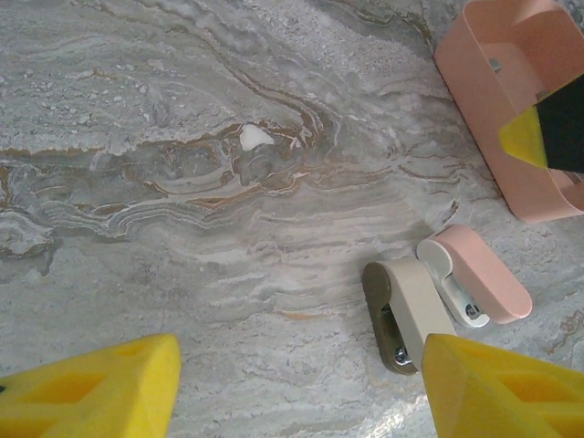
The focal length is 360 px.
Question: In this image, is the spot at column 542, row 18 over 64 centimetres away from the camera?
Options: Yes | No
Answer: No

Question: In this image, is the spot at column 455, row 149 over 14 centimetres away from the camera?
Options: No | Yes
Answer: Yes

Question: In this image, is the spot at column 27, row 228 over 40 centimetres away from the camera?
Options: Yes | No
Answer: No

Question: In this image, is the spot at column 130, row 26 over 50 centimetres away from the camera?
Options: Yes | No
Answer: No

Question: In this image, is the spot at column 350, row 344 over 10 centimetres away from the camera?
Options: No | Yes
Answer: Yes

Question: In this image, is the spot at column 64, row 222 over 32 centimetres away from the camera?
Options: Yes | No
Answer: No

